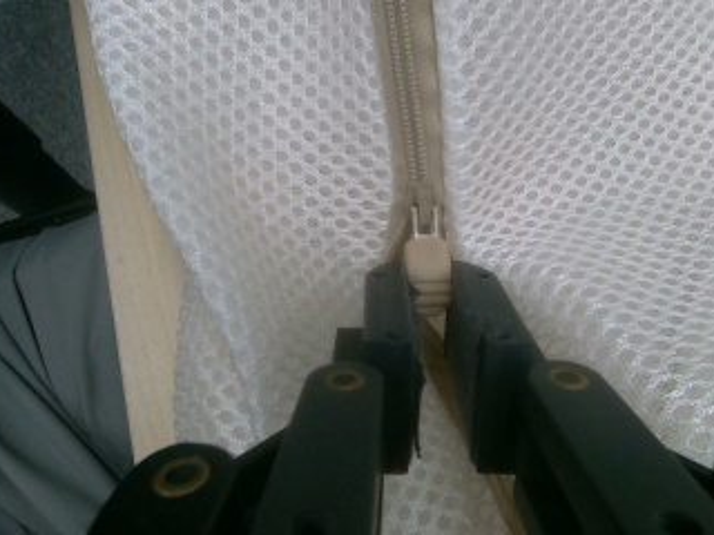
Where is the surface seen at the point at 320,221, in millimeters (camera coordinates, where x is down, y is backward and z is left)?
(-10, -108, 8)

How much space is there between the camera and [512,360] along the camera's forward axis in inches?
2.88

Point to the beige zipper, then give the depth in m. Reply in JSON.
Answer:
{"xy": [413, 101], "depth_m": 0.108}

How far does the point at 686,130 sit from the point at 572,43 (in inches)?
1.45

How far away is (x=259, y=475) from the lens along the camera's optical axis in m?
0.064

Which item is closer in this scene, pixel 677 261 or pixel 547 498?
pixel 547 498

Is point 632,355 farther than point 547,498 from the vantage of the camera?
Yes

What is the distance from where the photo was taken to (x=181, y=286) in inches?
5.66

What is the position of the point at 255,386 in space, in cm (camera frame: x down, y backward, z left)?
(2.4, -9.8, 2.0)

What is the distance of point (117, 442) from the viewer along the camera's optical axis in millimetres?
203

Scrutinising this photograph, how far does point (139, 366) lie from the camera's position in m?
0.140

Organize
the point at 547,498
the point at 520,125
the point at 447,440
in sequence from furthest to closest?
the point at 520,125 > the point at 447,440 > the point at 547,498

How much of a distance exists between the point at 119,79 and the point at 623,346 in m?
0.116

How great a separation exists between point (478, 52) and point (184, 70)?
0.064m

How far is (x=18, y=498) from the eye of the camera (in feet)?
0.635

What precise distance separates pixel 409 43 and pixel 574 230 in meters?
0.059

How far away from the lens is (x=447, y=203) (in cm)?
11.0

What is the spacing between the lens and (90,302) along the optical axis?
0.217 m
